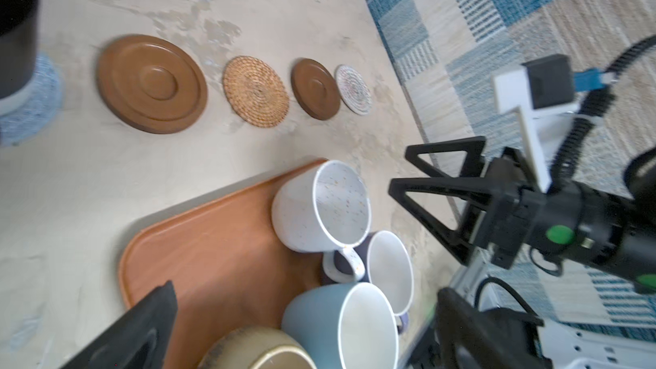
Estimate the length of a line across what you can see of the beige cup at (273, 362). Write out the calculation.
Real size ~ 8.9 cm
Endpoints: (201, 362), (313, 362)
Apparent size = 313 - 201 = 112 px
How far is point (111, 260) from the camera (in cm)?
23.2
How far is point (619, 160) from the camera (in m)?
0.507
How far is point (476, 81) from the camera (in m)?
0.656
